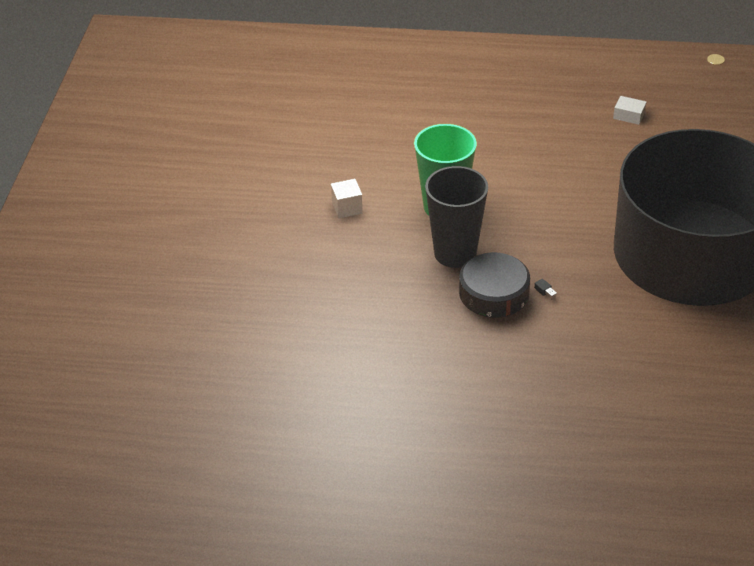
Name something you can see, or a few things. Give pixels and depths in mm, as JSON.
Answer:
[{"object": "cup", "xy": [455, 221], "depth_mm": 1656}]

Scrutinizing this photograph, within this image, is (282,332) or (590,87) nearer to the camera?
(282,332)

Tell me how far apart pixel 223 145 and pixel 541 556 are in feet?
2.560

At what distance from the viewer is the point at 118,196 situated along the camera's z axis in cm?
183.5

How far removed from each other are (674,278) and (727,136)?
0.683 ft

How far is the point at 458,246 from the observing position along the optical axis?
5.546ft

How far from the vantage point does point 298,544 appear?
1.429 m

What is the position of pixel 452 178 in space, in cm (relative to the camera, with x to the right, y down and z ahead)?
(9.3, -12.9, 169.7)

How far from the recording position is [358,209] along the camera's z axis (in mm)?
1793

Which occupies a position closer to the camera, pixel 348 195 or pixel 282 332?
pixel 282 332

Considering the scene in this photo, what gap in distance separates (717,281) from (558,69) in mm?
511

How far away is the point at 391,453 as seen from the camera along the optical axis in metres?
1.512

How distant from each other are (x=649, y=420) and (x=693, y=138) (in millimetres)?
397

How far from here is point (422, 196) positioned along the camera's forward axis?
5.857 ft

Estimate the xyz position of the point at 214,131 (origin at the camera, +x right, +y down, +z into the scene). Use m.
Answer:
(-0.226, -0.211, 1.931)

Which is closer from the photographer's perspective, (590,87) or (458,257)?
(458,257)

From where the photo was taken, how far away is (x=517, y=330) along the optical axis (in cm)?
164.1

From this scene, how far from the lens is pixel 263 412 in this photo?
1559mm
